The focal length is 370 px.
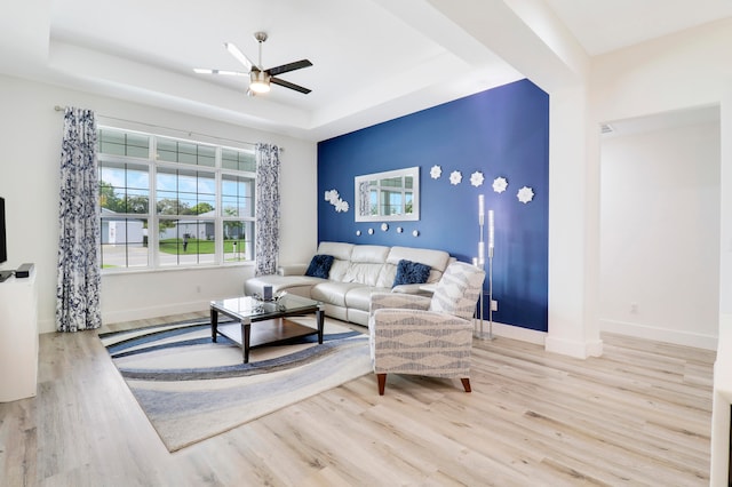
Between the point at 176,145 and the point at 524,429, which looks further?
the point at 176,145

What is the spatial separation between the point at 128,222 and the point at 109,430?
357 centimetres

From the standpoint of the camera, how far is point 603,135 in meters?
4.71

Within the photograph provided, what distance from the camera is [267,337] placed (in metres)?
3.73

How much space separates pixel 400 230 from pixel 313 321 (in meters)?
1.82

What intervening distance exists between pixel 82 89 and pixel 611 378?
638cm

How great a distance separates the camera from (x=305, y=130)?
20.0 feet

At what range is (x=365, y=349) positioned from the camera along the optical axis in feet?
12.4

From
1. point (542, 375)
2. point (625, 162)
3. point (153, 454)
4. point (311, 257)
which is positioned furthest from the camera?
point (311, 257)

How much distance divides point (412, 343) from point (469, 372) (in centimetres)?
61

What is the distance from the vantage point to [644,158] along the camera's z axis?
446cm

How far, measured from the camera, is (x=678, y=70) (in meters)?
3.17

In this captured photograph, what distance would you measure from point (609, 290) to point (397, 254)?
2768 mm

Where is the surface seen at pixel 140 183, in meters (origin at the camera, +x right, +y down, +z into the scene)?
(-3.13, -0.83, 5.11)

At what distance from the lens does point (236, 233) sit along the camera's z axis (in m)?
6.08

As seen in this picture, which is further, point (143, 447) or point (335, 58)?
point (335, 58)

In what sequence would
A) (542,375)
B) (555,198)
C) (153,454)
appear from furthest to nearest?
(555,198) > (542,375) > (153,454)

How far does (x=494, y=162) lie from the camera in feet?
14.4

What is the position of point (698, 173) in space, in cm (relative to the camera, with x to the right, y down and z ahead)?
(367, -78, 407)

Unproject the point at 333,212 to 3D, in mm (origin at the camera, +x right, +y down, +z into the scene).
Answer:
(-583, -562, 6602)

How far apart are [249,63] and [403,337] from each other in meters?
2.74

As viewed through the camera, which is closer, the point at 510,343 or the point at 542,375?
the point at 542,375

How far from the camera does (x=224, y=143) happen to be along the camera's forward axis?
18.9ft
